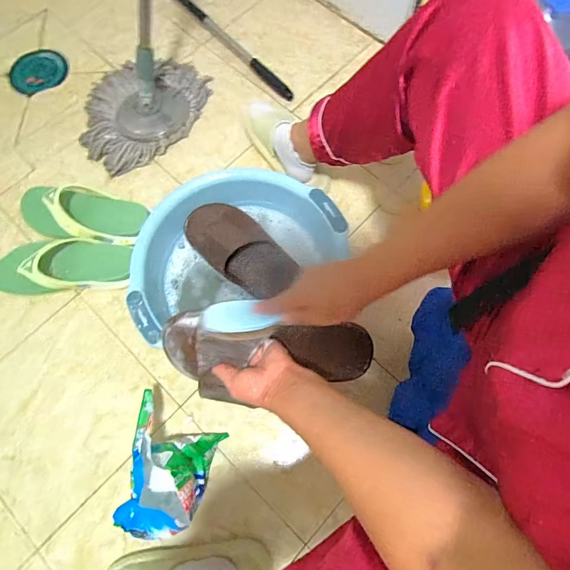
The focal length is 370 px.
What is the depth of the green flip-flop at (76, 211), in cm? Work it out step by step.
Endpoints: (19, 204), (148, 216)
Real span ≈ 26.2 cm
Apparent span = √((148 - 19)² + (216 - 204)²) = 130 px
Distance from the camera = focal length × real span / apparent span = 370 × 26.2 / 130 = 74.6 cm
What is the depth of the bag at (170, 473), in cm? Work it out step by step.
Endpoints: (145, 389), (156, 540)
Real span ≈ 23.9 cm
Apparent span = √((156 - 145)² + (540 - 389)²) = 151 px
Distance from the camera = focal length × real span / apparent span = 370 × 23.9 / 151 = 58.6 cm
